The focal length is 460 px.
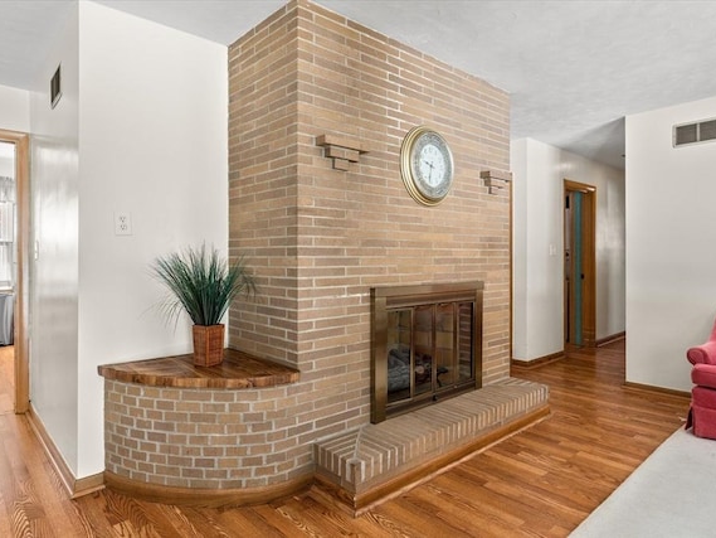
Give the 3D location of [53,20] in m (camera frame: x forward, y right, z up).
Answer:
(2.55, -1.65, 1.35)

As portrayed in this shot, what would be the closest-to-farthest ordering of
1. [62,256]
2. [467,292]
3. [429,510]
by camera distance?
[429,510] → [62,256] → [467,292]

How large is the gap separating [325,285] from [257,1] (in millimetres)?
1514

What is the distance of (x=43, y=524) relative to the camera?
2128mm

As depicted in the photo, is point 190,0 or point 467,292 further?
point 467,292

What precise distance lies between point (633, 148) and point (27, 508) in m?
5.11

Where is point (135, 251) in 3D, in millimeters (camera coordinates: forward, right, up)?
(2575, -1223, 97)

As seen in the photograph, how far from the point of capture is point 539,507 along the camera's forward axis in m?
2.21

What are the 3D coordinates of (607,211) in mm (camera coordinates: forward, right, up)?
(6437, 3498, 812)

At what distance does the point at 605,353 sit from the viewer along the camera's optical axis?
18.9 feet

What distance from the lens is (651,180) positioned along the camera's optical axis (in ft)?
13.5

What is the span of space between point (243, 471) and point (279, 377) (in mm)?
491

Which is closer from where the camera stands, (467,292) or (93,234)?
(93,234)

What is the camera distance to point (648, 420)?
3394 millimetres

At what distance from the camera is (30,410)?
3.63 metres

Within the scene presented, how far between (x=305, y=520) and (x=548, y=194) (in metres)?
4.52

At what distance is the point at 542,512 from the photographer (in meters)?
2.17

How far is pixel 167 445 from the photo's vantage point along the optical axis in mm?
2313

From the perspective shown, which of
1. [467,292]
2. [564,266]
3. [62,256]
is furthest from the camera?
[564,266]

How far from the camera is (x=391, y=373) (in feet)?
9.52

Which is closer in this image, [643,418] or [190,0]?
[190,0]

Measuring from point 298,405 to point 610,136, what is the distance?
4550 mm

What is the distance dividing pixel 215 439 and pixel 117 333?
805 mm
